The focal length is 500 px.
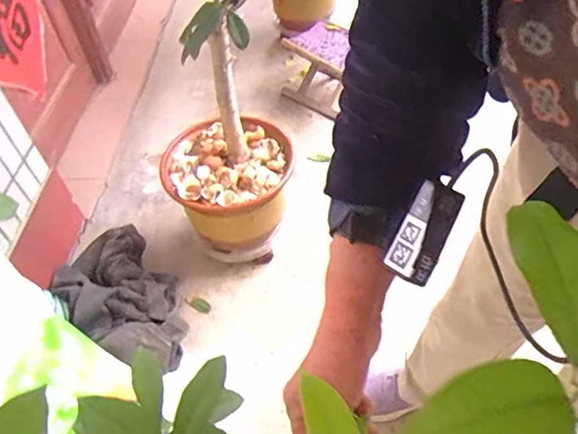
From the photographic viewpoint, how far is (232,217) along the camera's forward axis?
111.8 centimetres

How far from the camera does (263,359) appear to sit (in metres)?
1.257

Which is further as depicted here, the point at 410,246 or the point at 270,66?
the point at 270,66

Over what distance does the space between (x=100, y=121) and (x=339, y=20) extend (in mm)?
1029

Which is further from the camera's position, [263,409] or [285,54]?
[285,54]

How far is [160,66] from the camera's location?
1.898m

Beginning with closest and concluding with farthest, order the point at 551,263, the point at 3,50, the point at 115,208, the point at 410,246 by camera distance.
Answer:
the point at 551,263 < the point at 410,246 < the point at 3,50 < the point at 115,208

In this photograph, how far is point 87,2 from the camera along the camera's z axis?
5.710ft

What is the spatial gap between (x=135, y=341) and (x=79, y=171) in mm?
658

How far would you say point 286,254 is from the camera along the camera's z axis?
1.288 metres

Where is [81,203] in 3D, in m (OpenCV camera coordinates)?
(-0.574, -0.039, 1.380)

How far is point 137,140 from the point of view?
5.219ft

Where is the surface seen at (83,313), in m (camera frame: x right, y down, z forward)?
(-0.433, 0.202, 1.048)

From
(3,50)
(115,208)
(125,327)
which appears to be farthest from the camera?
(115,208)

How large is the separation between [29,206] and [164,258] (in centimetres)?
34.1

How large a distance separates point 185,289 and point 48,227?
43.7 cm

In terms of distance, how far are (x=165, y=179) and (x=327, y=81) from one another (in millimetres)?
854

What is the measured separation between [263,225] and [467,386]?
100.2cm

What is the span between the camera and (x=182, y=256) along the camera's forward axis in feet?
4.325

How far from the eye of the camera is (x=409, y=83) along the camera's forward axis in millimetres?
346

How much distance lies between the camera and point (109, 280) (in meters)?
1.143

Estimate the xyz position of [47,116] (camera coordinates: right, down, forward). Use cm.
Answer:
(-71.0, -29.6, 146.5)

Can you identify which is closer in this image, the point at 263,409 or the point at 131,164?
the point at 263,409
